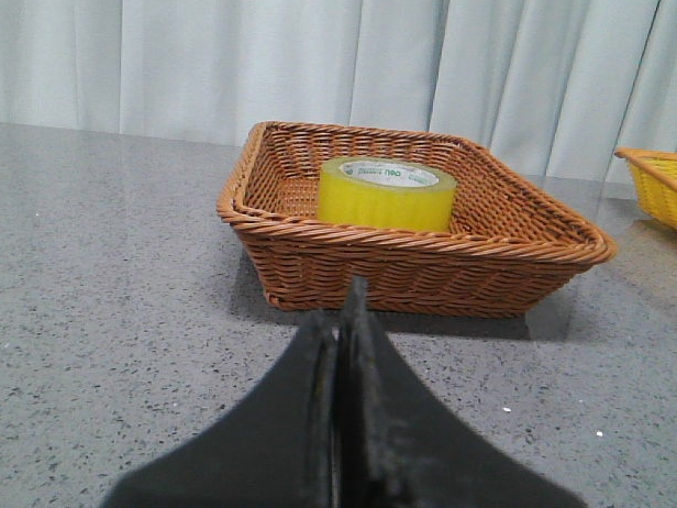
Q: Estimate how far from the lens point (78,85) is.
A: 725 mm
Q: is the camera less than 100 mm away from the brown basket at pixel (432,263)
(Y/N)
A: N
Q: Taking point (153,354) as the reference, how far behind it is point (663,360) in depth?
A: 49 mm
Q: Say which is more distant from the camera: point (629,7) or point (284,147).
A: Point (629,7)
